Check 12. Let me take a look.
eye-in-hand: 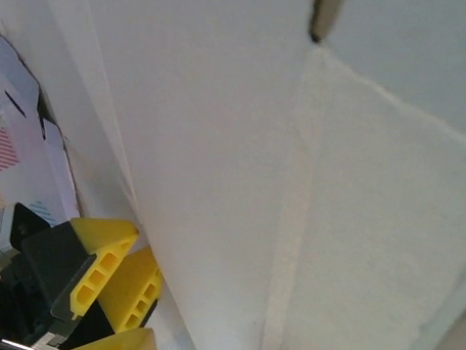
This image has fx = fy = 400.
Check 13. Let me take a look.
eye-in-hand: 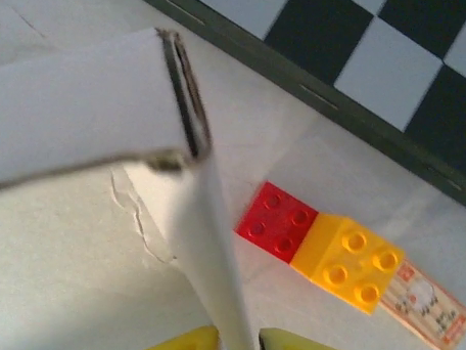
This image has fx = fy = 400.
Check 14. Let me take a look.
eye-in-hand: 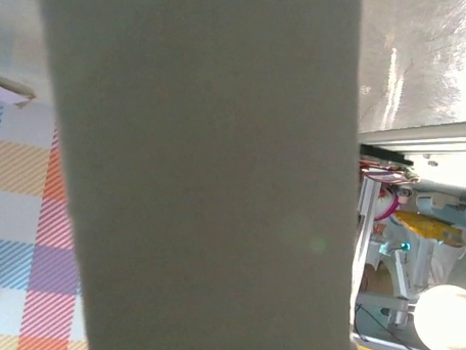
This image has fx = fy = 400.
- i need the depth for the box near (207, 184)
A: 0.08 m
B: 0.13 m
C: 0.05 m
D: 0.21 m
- C: 0.05 m
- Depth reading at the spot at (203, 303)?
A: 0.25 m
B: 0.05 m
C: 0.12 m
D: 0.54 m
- B: 0.05 m
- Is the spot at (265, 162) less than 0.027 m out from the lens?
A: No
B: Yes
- A: No
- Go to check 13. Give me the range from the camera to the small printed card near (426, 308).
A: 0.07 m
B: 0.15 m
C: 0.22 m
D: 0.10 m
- C: 0.22 m
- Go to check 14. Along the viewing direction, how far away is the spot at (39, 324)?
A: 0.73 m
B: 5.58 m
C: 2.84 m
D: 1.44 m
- A: 0.73 m
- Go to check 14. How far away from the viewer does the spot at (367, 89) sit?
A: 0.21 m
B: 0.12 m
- A: 0.21 m
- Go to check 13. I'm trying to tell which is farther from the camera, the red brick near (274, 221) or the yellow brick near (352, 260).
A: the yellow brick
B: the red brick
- B: the red brick
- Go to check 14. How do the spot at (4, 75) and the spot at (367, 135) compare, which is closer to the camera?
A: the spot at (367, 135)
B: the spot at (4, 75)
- A: the spot at (367, 135)
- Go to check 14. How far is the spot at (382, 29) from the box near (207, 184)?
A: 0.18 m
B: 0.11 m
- B: 0.11 m
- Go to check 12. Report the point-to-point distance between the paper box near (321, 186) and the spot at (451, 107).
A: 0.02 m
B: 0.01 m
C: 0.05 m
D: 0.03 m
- C: 0.05 m
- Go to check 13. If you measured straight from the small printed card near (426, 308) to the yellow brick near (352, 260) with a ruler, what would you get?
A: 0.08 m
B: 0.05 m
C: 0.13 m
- A: 0.08 m
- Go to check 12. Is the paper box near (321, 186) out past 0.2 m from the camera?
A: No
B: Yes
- A: No
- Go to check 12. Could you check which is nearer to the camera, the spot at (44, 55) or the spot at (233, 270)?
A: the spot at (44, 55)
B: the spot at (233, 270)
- B: the spot at (233, 270)
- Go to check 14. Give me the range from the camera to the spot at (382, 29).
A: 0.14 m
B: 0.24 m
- A: 0.14 m
